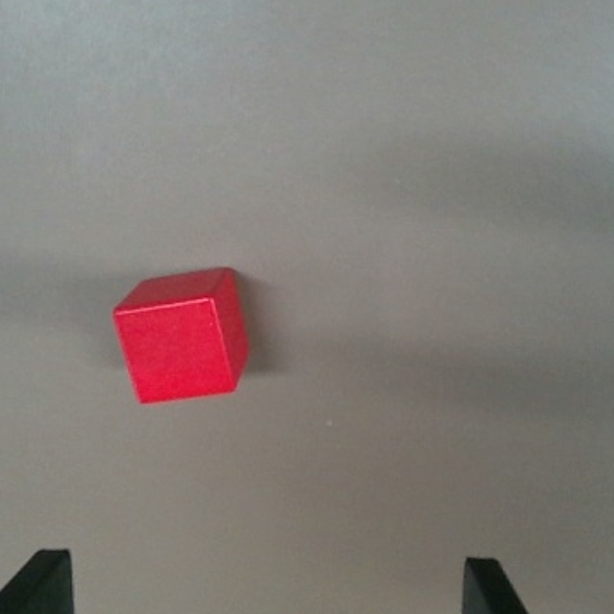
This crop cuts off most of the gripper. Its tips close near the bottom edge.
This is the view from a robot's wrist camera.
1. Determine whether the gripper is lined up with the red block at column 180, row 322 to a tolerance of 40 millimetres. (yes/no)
No.
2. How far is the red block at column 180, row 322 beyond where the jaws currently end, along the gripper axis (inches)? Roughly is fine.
6 inches.
